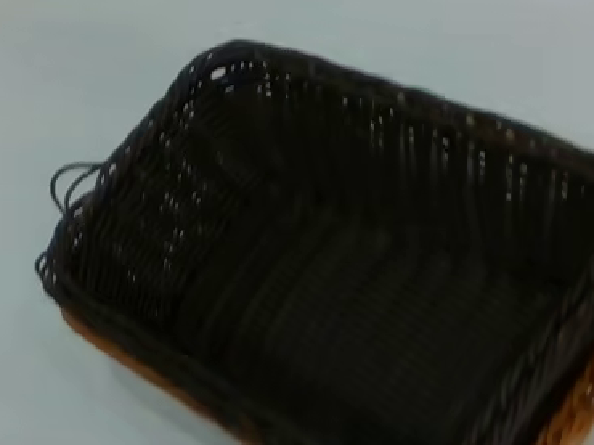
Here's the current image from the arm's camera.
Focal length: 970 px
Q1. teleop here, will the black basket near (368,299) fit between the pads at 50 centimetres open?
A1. Yes

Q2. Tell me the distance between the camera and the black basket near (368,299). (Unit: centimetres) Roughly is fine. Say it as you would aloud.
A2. Sixty-two centimetres

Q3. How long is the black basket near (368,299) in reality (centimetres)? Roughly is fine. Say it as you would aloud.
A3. Thirty centimetres

